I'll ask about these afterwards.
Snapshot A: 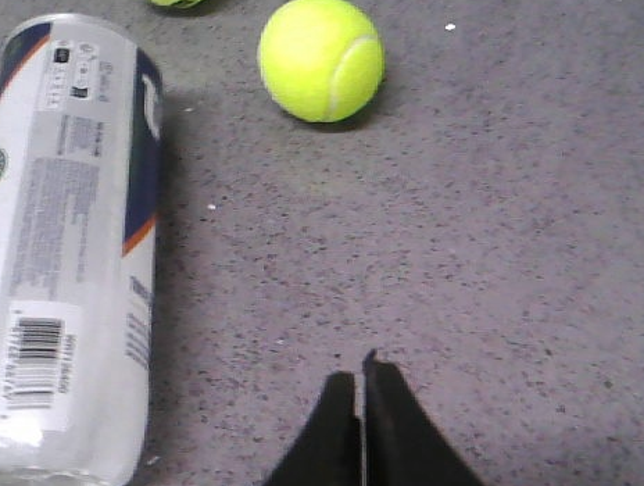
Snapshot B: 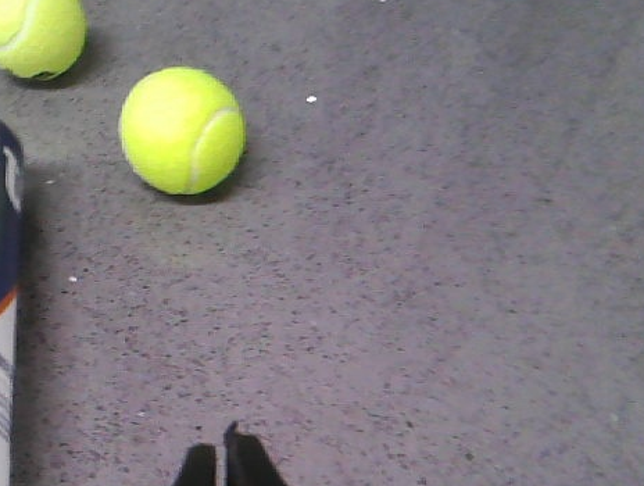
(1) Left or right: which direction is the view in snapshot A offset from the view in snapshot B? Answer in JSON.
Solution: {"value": "left"}
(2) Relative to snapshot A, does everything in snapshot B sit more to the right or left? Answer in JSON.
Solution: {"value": "left"}
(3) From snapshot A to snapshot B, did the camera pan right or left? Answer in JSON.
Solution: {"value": "right"}
